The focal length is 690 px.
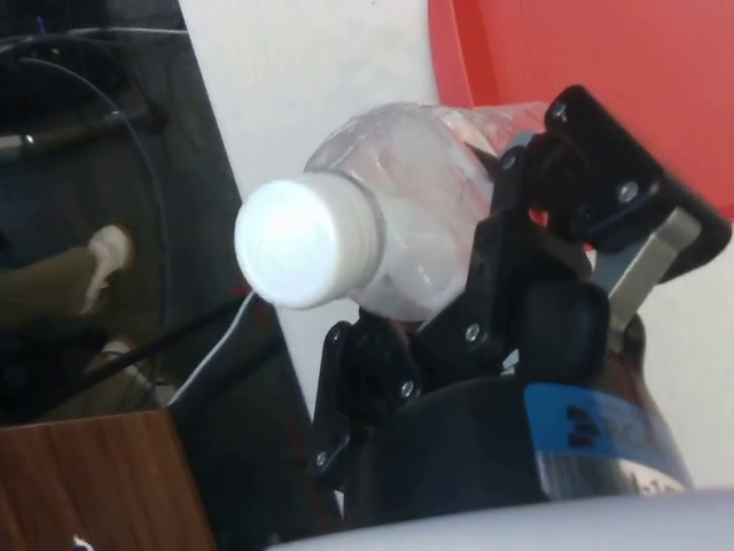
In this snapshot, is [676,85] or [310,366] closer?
[676,85]

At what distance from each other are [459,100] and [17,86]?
1.139 metres

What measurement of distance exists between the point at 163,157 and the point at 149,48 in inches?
8.96

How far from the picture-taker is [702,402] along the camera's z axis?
1.662 ft

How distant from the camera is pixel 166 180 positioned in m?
1.571

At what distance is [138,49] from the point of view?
147.8cm

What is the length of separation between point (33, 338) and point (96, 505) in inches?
43.93

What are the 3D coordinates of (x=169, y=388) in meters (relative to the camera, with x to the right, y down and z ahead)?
(-0.469, 0.238, 1.648)

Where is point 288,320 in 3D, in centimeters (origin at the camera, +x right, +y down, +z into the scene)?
(-7.2, 3.0, 62.3)

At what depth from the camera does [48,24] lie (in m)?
1.388

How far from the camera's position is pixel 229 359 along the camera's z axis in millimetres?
1593

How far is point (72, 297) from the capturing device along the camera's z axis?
5.226 feet

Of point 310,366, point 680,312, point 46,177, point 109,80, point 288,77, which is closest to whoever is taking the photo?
point 680,312

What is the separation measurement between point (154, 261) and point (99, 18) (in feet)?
1.759

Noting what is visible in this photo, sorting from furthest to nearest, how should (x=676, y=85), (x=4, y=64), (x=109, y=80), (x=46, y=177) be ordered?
(x=46, y=177)
(x=109, y=80)
(x=4, y=64)
(x=676, y=85)

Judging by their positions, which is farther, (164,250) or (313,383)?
(164,250)

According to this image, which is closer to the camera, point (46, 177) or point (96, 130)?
point (96, 130)

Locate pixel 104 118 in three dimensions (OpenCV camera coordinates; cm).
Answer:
(-57.6, -36.8, 153.8)

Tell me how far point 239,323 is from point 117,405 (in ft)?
1.018

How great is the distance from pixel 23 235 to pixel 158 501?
1247 mm

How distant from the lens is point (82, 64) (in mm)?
1375

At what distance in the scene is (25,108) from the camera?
145.3cm

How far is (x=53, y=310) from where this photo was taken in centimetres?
156.5
